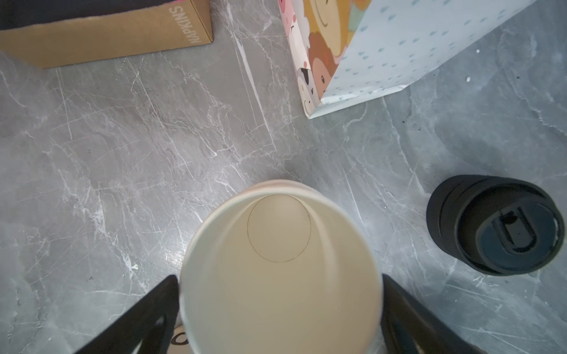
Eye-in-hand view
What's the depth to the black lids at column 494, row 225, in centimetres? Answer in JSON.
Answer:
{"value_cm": 17.8}
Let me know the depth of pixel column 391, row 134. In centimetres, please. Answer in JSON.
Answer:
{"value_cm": 22.9}
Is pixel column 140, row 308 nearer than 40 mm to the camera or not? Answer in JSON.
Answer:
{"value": false}
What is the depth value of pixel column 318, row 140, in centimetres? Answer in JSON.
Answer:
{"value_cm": 22.9}
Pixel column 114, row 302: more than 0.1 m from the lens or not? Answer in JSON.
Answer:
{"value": true}
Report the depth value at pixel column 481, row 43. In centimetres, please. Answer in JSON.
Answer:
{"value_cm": 22.9}
